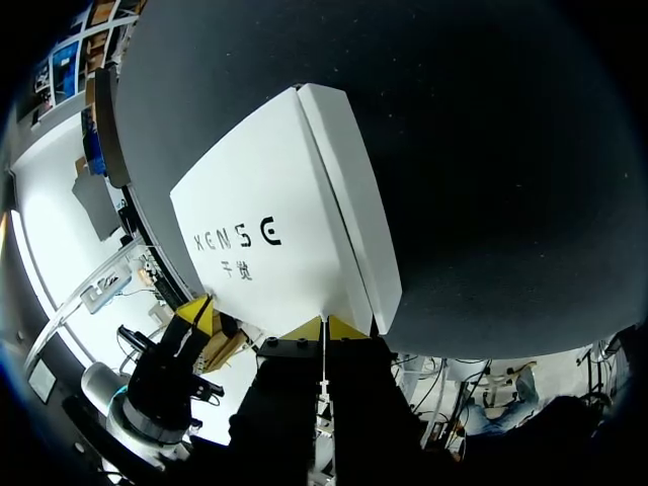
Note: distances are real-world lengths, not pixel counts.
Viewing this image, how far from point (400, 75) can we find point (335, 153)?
0.188 feet

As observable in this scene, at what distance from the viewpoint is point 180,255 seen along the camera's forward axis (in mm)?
414

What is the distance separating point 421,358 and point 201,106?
3.781ft

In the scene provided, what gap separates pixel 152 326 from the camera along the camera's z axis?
7.449ft

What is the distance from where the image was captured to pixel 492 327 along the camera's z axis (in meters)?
0.116

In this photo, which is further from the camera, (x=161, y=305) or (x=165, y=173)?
(x=161, y=305)

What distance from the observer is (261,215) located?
97 millimetres

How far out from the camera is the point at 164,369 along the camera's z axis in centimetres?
14.1

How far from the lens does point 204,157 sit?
106mm

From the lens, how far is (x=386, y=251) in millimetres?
112

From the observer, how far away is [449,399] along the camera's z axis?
1208 mm

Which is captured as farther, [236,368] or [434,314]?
[236,368]

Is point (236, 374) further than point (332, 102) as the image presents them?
Yes

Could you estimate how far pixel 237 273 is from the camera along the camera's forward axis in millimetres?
136

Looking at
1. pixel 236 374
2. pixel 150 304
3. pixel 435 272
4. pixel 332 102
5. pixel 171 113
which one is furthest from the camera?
pixel 236 374

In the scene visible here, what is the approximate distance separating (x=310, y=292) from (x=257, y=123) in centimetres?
8.3

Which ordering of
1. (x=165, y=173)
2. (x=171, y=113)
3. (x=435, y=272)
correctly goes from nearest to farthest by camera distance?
(x=435, y=272), (x=171, y=113), (x=165, y=173)

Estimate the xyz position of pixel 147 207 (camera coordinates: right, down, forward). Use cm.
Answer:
(-49.0, -9.9, 42.4)

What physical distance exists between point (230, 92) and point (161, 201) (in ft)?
1.066

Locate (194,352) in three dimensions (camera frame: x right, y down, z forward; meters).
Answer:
(-0.145, 0.120, 0.179)

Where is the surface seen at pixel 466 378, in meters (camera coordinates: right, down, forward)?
(0.754, 0.726, 0.790)

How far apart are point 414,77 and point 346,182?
0.065 meters

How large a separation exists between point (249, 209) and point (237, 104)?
0.098 metres
